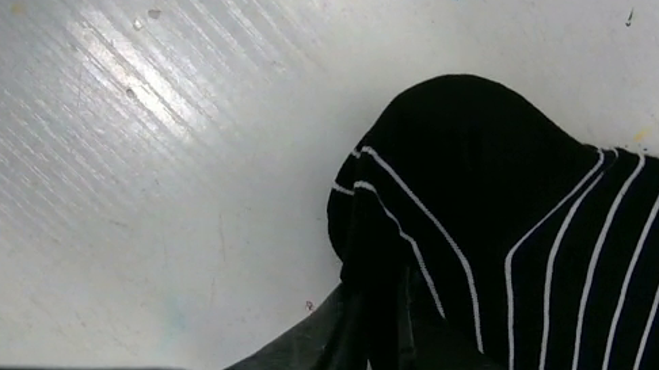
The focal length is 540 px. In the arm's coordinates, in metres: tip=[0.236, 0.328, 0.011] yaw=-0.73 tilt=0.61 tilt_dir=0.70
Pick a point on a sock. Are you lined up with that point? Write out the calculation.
Sock: at (576, 258)
Going straight down, the gripper lands at: (383, 281)
Gap right in the picture ≈ 0.056 m
Gap up in the picture ≈ 0.005 m
Picture right, in the arm's axes = (cos(yaw), sin(yaw)) = (cos(-0.73), sin(-0.73)) = (0.745, -0.667)
Picture up, in the arm's axes = (-sin(yaw), cos(yaw)) = (0.667, 0.745)
Move = gap right × picture right + gap up × picture up = 0.056 × (0.745, -0.667) + 0.005 × (0.667, 0.745) = (0.045, -0.034) m
Goal = tip + move = (0.236, 0.328) + (0.045, -0.034) = (0.281, 0.294) m
Length of the move = √(0.045² + (-0.034)²) = 0.056 m
Lined up (within 0.02 m)? 0.056 ≥ 0.02, so no
